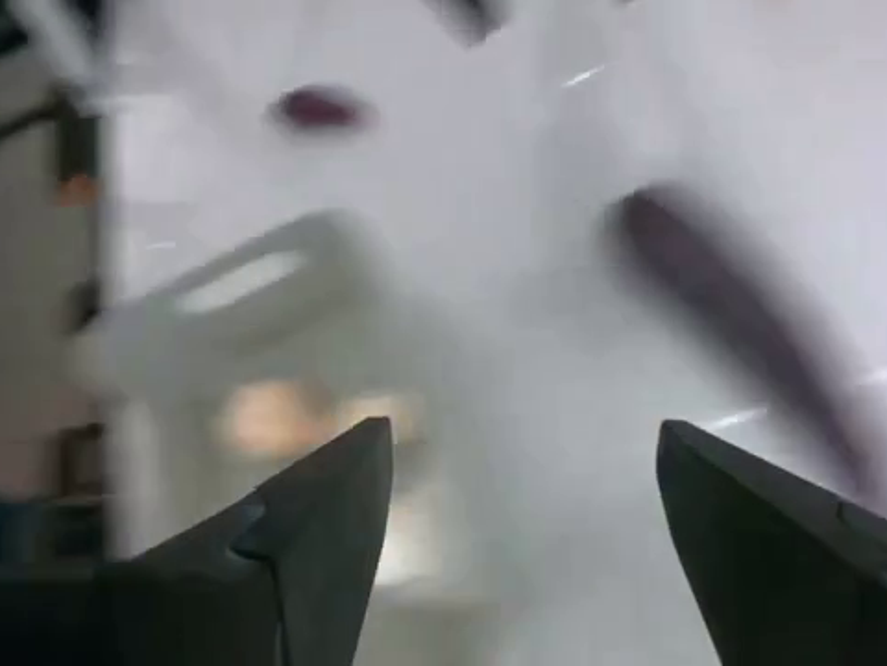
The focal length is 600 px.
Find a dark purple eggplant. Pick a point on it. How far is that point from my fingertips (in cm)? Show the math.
Where the fingertips would meet: pixel (531, 440), depth ≈ 10.9 cm
Dark purple eggplant: pixel (712, 283), depth ≈ 24.5 cm
Ahead = object depth - fingertip depth = 24.5 - 10.9 = 13.6 cm
Right of the fingertips ≈ 8.7 cm
Down from the fingertips ≈ -4.1 cm
Total distance = sqrt(ahead^2 + right^2 + down^2) = sqrt(13.6^2 + 8.7^2 + (-4.1)^2) = 16.7 cm
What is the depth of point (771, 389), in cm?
23.9
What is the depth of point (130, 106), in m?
0.438
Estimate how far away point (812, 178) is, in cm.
27.9
